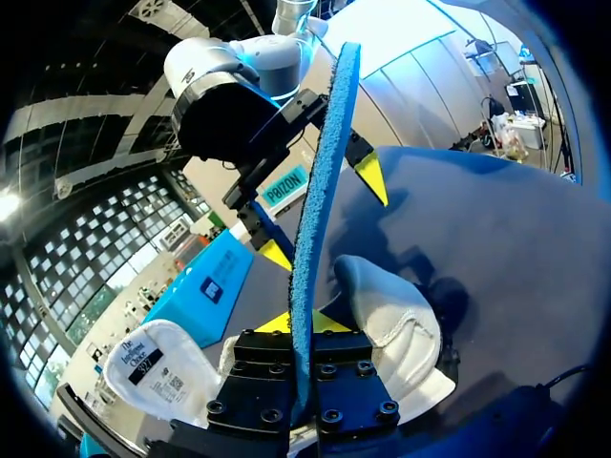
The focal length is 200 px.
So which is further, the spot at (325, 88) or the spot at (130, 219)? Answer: spot at (130, 219)
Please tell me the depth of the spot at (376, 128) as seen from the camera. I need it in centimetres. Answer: 172
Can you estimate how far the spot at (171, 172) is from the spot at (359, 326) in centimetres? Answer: 991
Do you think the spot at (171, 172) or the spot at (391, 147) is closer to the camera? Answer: spot at (391, 147)
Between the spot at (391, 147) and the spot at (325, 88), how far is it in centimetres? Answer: 147
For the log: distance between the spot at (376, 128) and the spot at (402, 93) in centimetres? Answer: 50
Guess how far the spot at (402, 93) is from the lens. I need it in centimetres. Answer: 148
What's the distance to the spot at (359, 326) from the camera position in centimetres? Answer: 8
